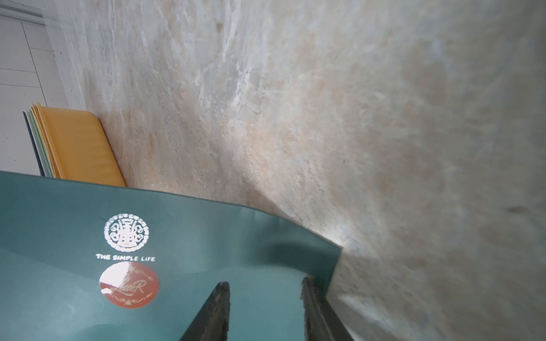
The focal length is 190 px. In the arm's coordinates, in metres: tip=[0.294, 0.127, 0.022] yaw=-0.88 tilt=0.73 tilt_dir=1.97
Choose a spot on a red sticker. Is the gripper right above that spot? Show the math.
Red sticker: pixel (129, 284)
Where the gripper would land: (277, 277)
Error right in the picture ≈ -0.073 m
Error up in the picture ≈ -0.014 m
Picture right, in the arm's axes = (cos(yaw), sin(yaw)) = (cos(-0.88), sin(-0.88)) = (0.637, -0.771)
Picture up, in the arm's axes = (-sin(yaw), cos(yaw)) = (0.771, 0.637)
Move = error right * picture right + error up * picture up = -0.073 * (0.637, -0.771) + (-0.014) * (0.771, 0.637) = (-0.057, 0.047) m
New position = tip + move = (0.294, 0.127) + (-0.057, 0.047) = (0.237, 0.174) m
Length of the move = sqrt((-0.057)^2 + 0.047^2) = 0.074 m
Lined up (within 0.02 m)? 0.074 >= 0.02, so no
